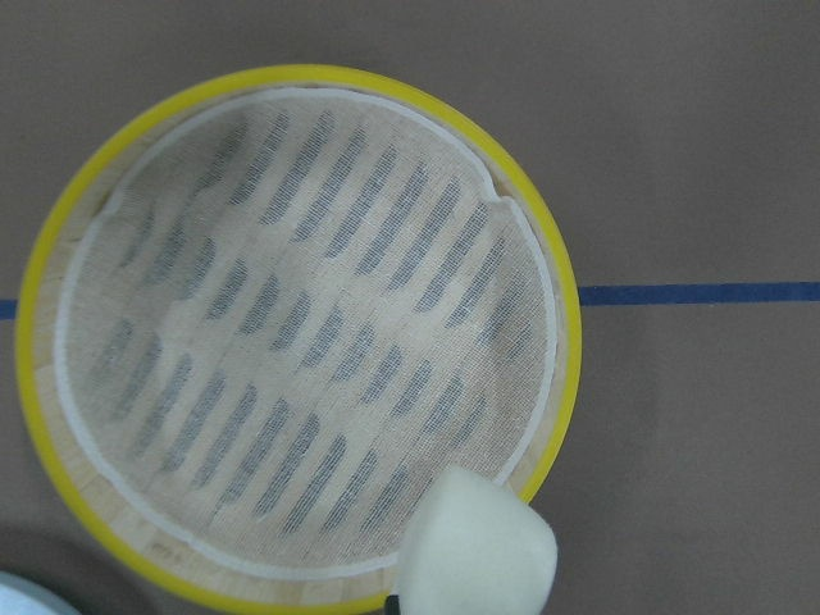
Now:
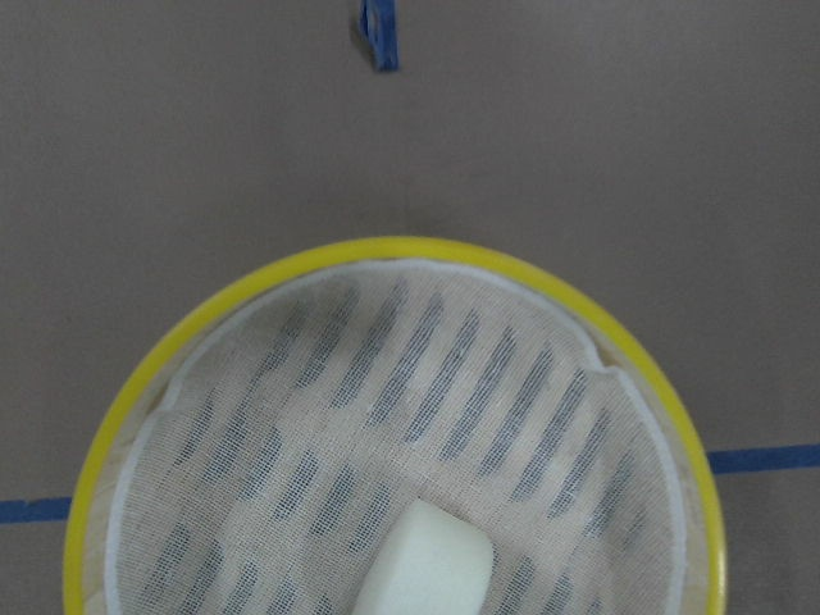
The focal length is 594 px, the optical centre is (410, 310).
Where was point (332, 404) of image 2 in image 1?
[261, 220]
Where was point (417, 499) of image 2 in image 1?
[333, 306]
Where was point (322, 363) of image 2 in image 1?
[253, 183]
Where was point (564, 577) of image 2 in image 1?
[456, 377]
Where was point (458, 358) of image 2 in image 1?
[375, 185]
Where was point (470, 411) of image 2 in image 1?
[383, 234]
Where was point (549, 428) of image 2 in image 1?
[451, 252]
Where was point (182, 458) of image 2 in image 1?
[127, 260]
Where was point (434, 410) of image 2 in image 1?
[352, 231]
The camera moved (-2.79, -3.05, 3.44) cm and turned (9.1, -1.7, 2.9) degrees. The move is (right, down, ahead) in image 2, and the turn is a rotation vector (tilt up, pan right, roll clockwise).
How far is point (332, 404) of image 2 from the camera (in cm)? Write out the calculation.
In image 1: (261, 220)
Lens distortion: small
Corrected for the turn = (261, 220) rotated by (-9.1, 1.7, -2.9) degrees = (279, 322)
Shift in y = 322 - 404 = -82 px
Pixels from centre = 322 - 310 = 12 px
Depth = (focal length * move down - pixels from centre * move ahead) / shift = (594 * (-3.05) - 12 * 3.44) / (-82) = (-1811.7 - 41.28) / (-82) = -1852.98 / (-82) = 22.6 cm
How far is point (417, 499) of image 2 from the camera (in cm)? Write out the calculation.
In image 1: (333, 306)
Lens distortion: small
Corrected for the turn = (333, 306) rotated by (-9.1, 1.7, -2.9) degrees = (352, 404)
Shift in y = 404 - 499 = -95 px
Pixels from centre = 404 - 310 = 94 px
Depth = (focal length * move down - pixels from centre * move ahead) / shift = (594 * (-3.05) - 94 * 3.44) / (-95) = (-1811.7 - 323.36) / (-95) = -2135.06 / (-95) = 22.5 cm
